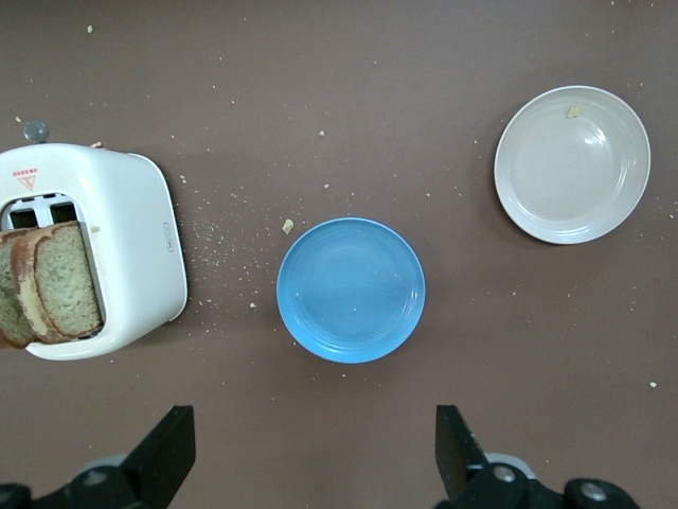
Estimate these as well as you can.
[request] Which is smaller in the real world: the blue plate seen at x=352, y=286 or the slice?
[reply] slice
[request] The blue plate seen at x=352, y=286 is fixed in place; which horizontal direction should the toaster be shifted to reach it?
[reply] right
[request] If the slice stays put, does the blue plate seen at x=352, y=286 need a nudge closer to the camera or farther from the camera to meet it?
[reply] closer
